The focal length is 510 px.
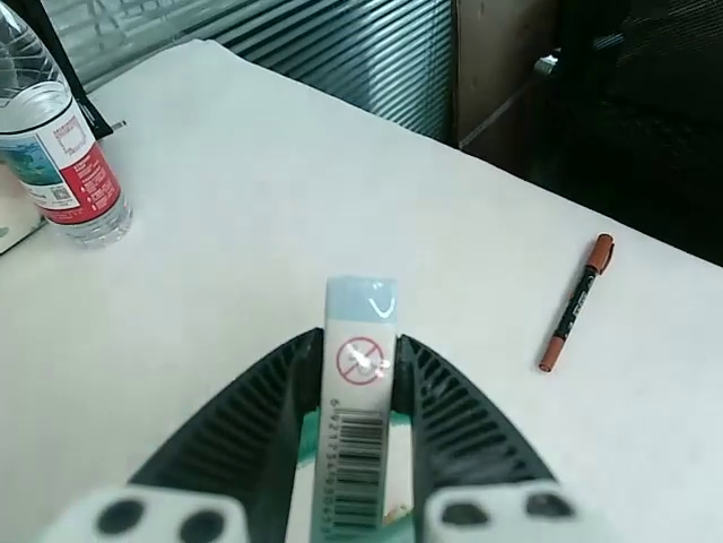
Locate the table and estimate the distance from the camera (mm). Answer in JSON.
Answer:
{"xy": [226, 194], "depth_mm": 432}

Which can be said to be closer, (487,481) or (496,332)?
(487,481)

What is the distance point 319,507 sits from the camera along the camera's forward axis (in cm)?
13.4

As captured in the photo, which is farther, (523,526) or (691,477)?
(691,477)

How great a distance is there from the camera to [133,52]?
0.584 meters

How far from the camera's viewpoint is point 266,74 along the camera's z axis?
53.2 centimetres

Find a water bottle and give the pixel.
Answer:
[63,147]

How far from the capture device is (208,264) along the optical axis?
38.8cm

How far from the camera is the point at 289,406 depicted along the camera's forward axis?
10.9 centimetres

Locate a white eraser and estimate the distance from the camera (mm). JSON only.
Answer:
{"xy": [357, 419], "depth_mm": 131}

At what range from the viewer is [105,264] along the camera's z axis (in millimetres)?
389

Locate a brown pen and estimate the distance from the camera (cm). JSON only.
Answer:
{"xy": [575, 302], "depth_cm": 35.1}

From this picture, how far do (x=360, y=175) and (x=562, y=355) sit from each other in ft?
0.722

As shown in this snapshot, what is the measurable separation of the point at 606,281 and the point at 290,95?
1.115ft

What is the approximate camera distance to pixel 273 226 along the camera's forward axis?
16.11 inches

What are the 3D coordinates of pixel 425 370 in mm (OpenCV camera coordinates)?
(12, 23, 119)

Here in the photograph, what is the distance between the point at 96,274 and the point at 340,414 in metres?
0.324

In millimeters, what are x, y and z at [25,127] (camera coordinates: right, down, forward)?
(-221, -92, 325)

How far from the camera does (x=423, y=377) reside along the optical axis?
116 millimetres

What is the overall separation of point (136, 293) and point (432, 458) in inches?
13.31

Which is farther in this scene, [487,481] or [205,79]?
[205,79]
